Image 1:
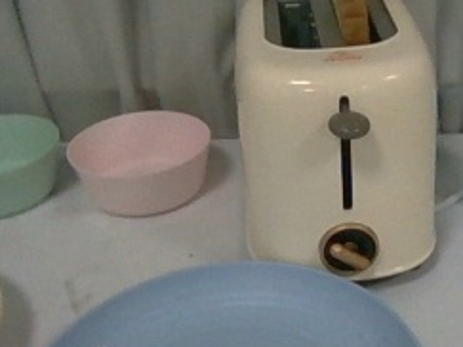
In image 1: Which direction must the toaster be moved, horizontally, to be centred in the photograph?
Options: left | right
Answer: left
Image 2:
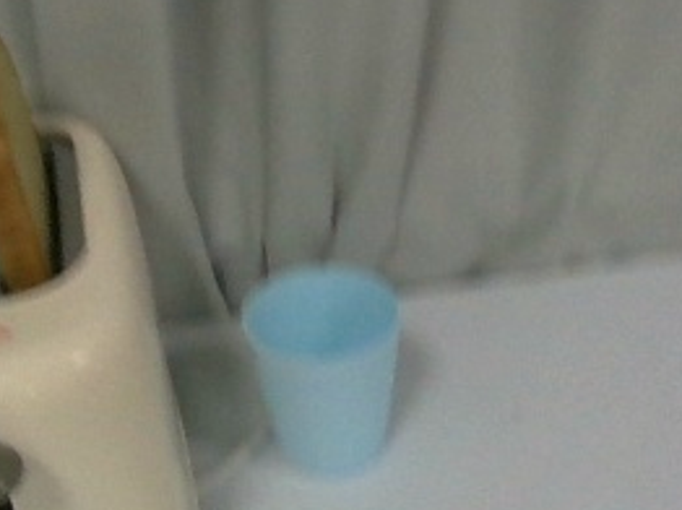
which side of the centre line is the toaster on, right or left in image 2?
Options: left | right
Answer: left
